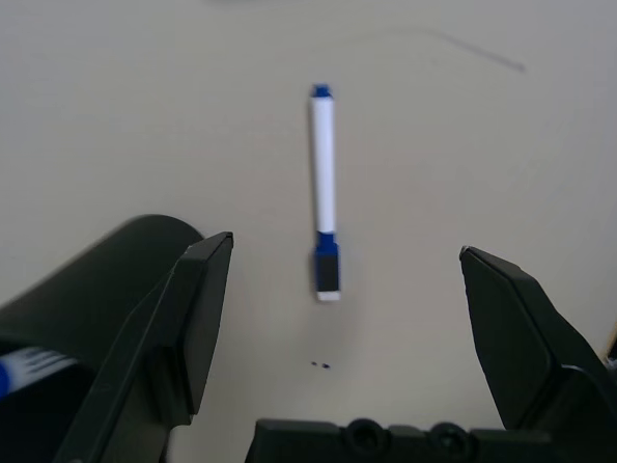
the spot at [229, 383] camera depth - 27.2 cm.
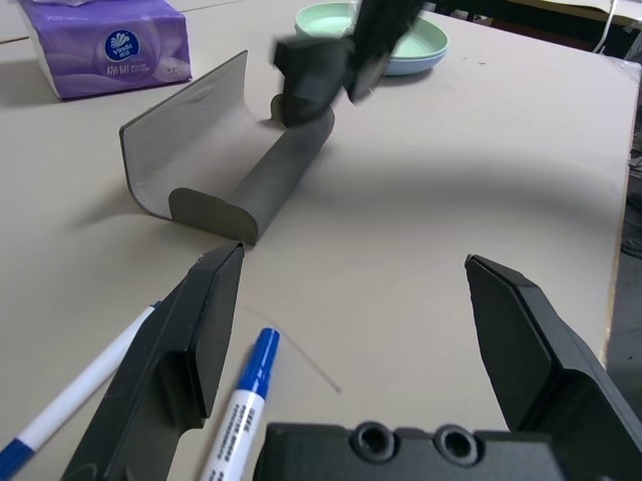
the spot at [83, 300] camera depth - 20.6 cm.
